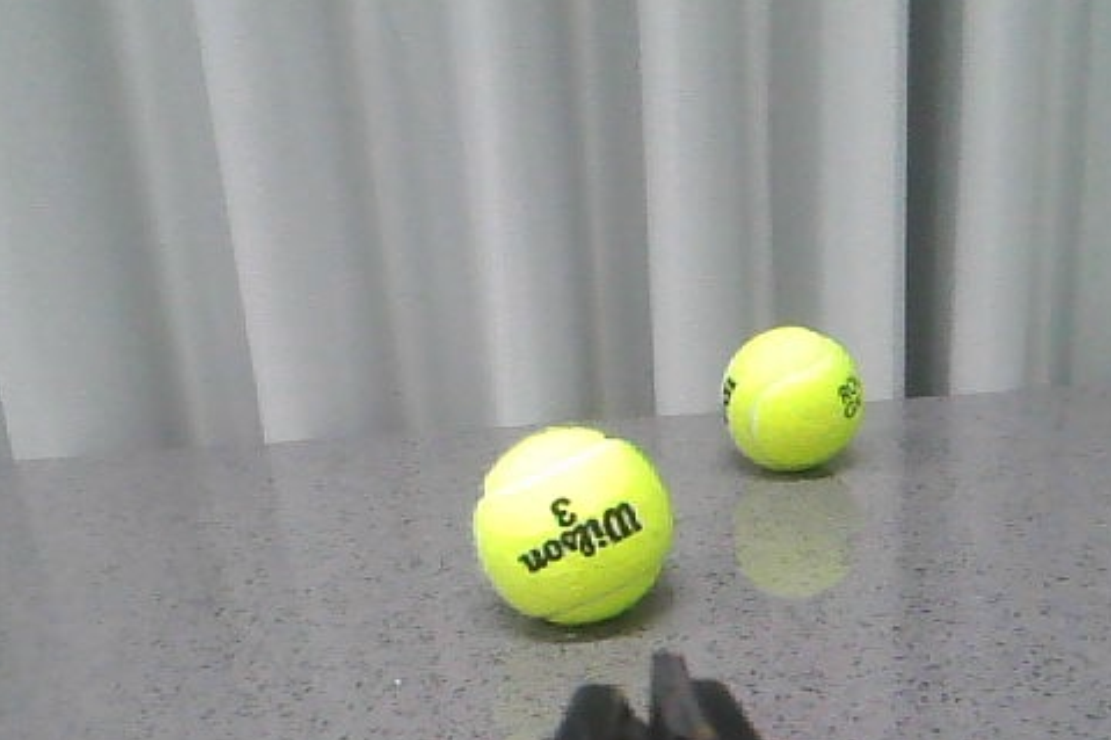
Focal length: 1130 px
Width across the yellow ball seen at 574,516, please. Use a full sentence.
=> A gripper closing on the yellow ball seen at 574,516 needs an opening of about 2.6 inches.
